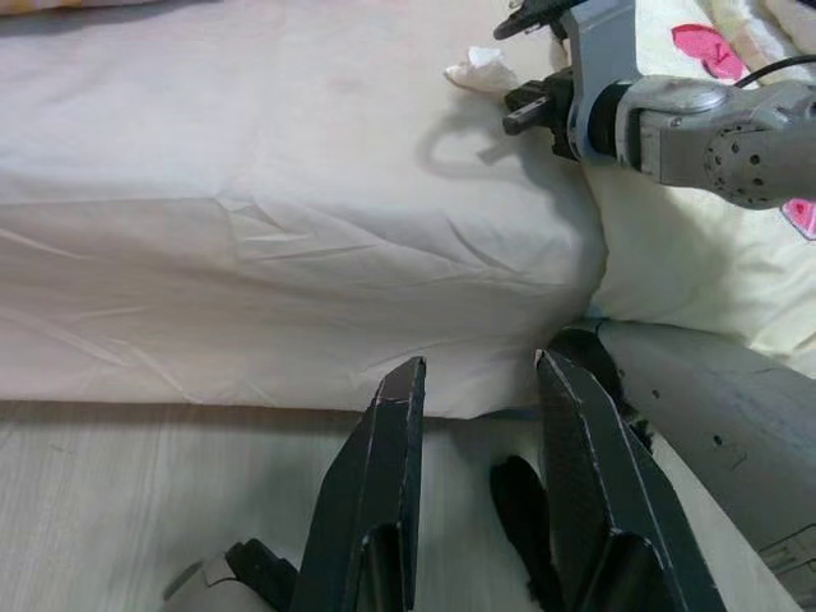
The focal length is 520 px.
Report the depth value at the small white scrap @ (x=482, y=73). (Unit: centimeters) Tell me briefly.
From the viewpoint of this photo, the small white scrap @ (x=482, y=73) is 39.5 centimeters away.
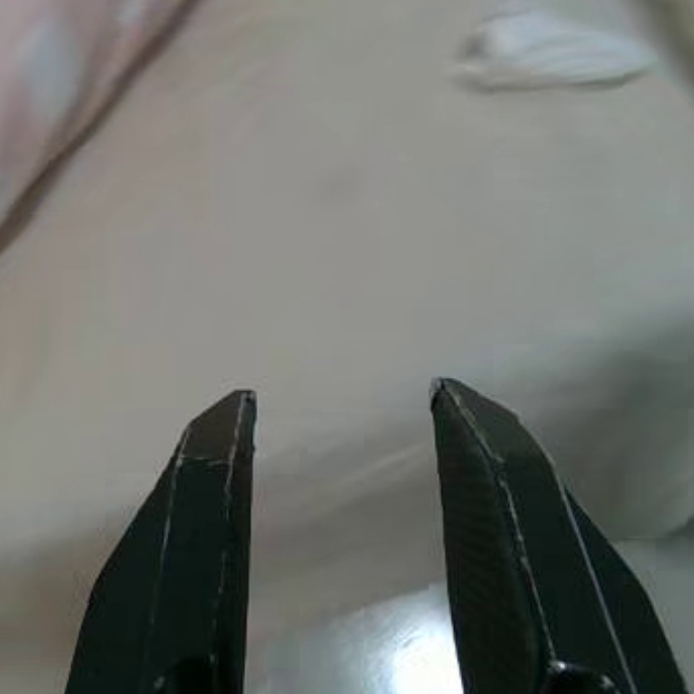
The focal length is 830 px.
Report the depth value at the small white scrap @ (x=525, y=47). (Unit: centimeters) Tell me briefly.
From the viewpoint of this photo, the small white scrap @ (x=525, y=47) is 43.5 centimeters away.
